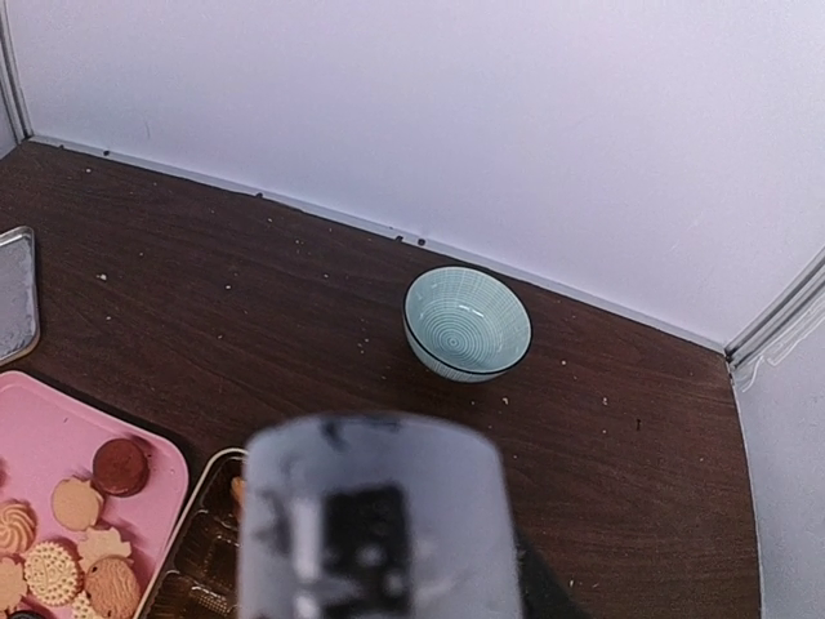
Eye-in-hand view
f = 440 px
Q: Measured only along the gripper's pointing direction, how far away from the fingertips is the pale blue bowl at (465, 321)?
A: 29.9 centimeters.
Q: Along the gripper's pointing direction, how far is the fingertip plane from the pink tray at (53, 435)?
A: 12.7 centimeters.
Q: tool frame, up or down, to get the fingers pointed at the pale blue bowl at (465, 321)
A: Down.
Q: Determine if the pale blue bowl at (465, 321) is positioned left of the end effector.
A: No.
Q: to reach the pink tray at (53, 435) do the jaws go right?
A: No.
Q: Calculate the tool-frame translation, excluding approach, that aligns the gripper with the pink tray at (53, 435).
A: Left 29.3 centimeters, down 10.8 centimeters.
